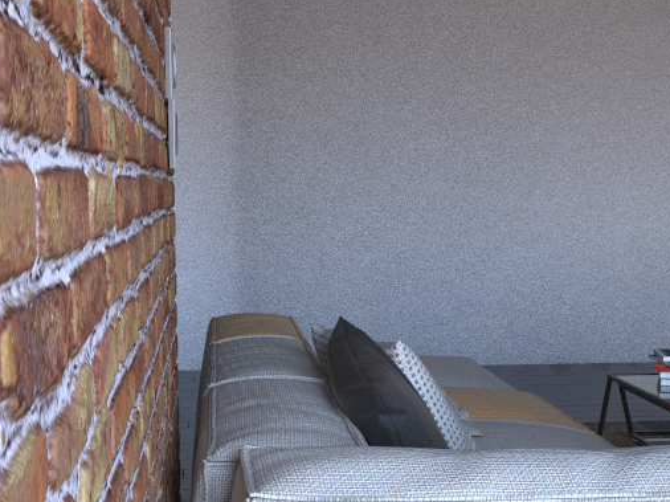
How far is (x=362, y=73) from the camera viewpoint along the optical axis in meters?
6.67

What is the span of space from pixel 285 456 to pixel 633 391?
7.83 ft

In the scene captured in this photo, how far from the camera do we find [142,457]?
55.1 inches

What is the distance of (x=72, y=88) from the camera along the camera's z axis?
758 mm

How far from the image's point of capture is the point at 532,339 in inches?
270

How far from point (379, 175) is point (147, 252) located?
5.22 m

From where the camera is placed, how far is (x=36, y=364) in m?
0.58

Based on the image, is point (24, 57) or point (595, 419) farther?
point (595, 419)

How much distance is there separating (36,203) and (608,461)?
122cm

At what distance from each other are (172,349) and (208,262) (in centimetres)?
434

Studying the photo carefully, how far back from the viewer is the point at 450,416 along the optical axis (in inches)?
97.7

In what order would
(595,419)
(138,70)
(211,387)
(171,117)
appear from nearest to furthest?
(138,70) < (171,117) < (211,387) < (595,419)

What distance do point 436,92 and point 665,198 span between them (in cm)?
149

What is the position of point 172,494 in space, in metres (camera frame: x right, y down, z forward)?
(-0.30, 0.45, 2.17)

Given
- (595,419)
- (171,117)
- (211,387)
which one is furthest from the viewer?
(595,419)

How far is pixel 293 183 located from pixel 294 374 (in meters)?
4.20

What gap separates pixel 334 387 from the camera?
2256mm

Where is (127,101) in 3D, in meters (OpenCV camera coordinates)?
(-0.22, -0.16, 1.29)

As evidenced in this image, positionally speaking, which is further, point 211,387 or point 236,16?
point 236,16

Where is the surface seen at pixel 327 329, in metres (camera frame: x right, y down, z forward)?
(-0.02, 0.19, 2.78)

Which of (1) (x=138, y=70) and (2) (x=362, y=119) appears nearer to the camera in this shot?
(1) (x=138, y=70)

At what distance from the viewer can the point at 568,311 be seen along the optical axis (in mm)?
6863

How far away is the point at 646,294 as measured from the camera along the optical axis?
6905 millimetres
